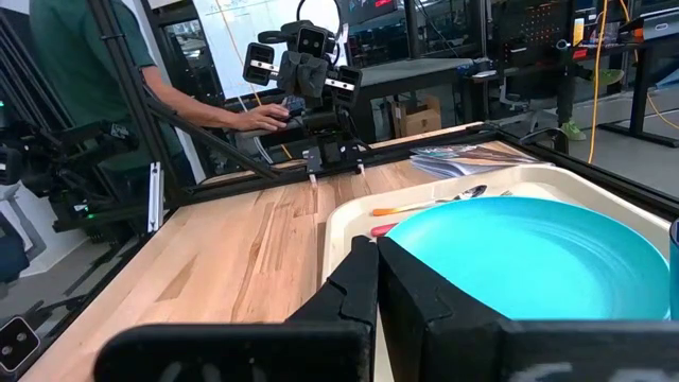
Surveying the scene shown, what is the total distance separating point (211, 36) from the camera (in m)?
2.735

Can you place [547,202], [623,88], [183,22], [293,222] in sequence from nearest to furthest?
1. [547,202]
2. [293,222]
3. [183,22]
4. [623,88]

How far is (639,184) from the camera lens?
0.444m

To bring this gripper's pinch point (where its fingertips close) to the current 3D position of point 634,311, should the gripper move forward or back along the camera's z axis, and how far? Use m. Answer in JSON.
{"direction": "forward", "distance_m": 0.151}

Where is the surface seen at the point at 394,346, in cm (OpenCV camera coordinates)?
(1.1, 3.6, 8.0)

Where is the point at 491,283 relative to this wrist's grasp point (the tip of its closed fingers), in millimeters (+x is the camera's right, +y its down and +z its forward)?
(136, 73, 233)

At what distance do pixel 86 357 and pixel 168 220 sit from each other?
37.7 cm

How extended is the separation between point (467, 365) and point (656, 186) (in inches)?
111.86

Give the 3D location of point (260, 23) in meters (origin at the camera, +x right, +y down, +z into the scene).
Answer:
(-0.686, -1.360, 2.757)

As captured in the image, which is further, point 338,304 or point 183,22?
point 183,22

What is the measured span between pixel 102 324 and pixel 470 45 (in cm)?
356.4

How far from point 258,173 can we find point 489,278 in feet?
1.801

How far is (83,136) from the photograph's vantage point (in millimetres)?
796

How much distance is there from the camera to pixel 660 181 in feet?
7.093

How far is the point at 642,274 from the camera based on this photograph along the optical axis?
29.1 centimetres

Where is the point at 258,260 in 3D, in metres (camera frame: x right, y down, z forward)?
(-0.124, 0.097, 0.491)

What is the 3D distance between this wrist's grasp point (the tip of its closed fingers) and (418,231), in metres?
0.330

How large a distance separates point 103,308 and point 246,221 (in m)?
0.248

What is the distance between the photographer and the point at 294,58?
1.755 ft

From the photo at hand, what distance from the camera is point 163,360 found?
3.5 cm

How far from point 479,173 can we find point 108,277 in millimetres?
616

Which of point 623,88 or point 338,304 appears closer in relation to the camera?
point 338,304

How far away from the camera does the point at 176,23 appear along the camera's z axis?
130.72 inches

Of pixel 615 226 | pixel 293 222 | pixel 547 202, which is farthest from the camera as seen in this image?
pixel 293 222

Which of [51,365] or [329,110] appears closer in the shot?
[51,365]

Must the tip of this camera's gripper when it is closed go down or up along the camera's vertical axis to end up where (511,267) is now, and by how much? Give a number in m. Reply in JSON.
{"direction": "down", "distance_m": 0.061}

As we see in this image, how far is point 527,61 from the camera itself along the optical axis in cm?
235.2
